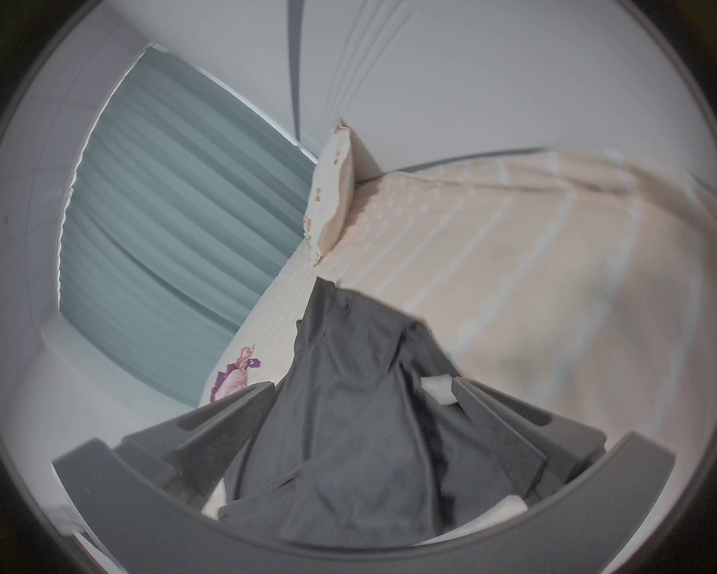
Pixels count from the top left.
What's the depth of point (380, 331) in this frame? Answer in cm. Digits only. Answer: 22.9
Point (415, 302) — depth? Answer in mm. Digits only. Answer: 226
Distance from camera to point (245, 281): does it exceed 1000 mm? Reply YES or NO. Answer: YES.
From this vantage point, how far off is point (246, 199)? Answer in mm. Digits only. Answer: 1267
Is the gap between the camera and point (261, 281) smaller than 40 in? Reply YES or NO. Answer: NO.
